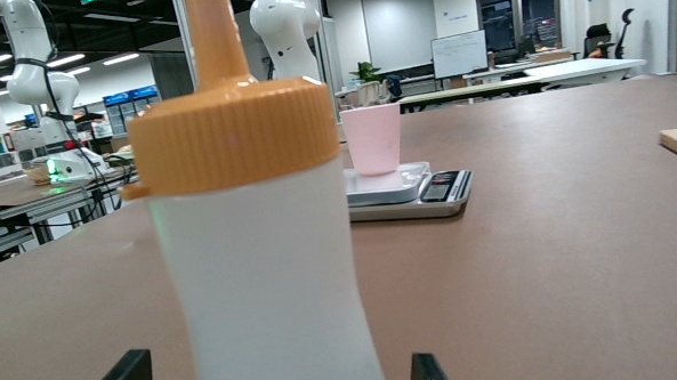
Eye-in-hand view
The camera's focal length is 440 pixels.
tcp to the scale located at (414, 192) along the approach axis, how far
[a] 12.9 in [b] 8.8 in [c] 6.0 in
[a]
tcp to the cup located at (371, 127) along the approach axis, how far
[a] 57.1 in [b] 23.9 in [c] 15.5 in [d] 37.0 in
[c]
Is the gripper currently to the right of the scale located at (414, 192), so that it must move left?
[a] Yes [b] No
[b]
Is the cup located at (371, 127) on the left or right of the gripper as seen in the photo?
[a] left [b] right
[b]
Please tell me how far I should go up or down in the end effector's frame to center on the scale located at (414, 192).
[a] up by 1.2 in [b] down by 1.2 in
[a]
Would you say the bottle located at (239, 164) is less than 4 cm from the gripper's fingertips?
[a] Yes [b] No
[b]
